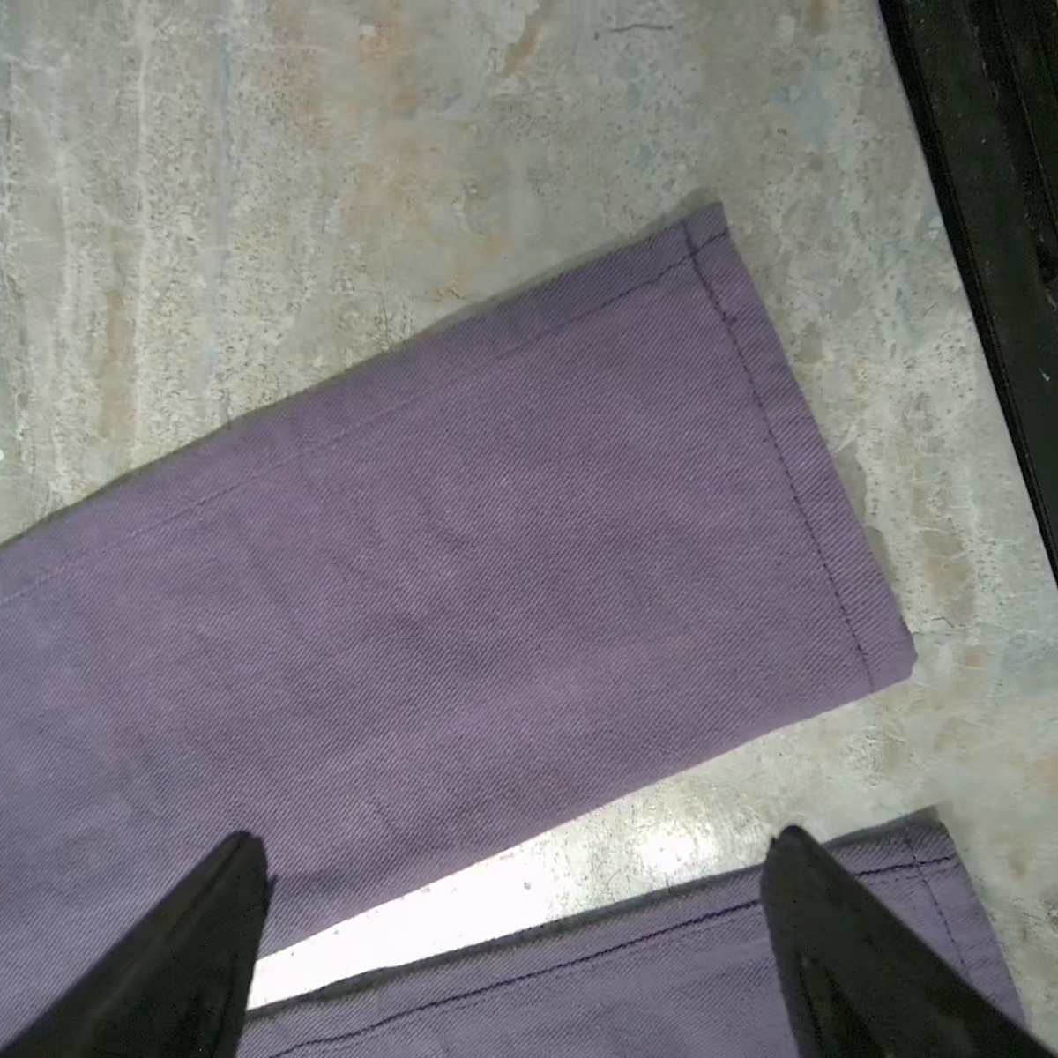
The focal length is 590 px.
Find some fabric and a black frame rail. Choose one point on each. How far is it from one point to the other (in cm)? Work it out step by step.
Fabric: pixel (507, 575), depth ≈ 19.5 cm
Black frame rail: pixel (983, 56), depth ≈ 18.8 cm
Offset across the image ≈ 21.6 cm
Depth offset = 19.5 - 18.8 = 0.7 cm
Total distance = sqrt(offset across the image^2 + depth offset^2) = sqrt(21.6^2 + 0.7^2) = 21.6 cm
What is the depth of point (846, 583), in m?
0.19
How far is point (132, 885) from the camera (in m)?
0.21
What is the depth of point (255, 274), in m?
0.19
